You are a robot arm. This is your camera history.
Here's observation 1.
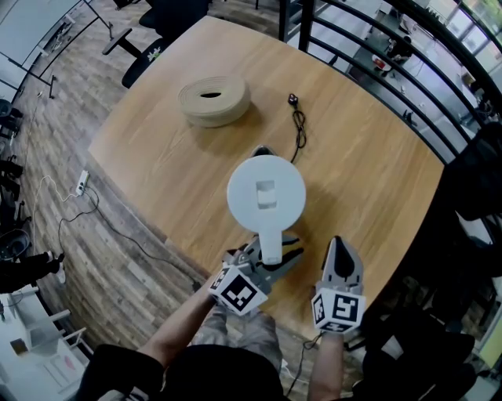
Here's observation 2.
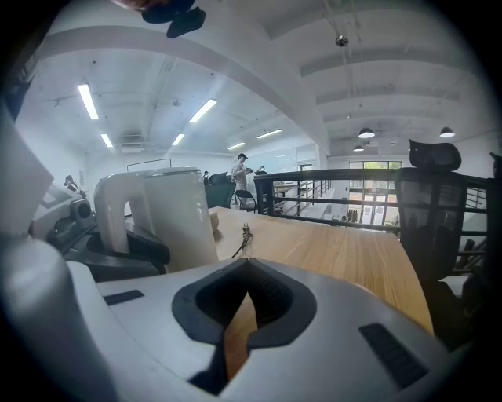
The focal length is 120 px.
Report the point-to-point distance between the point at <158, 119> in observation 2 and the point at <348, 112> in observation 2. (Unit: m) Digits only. 6.72
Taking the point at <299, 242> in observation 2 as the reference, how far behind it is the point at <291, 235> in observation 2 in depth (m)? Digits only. 0.06
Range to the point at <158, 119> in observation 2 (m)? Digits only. 2.98
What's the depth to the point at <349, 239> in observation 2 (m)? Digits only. 0.35
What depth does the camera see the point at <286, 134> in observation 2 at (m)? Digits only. 4.75
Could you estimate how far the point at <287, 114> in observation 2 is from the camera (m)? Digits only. 1.86
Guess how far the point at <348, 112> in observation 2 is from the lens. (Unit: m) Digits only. 3.12
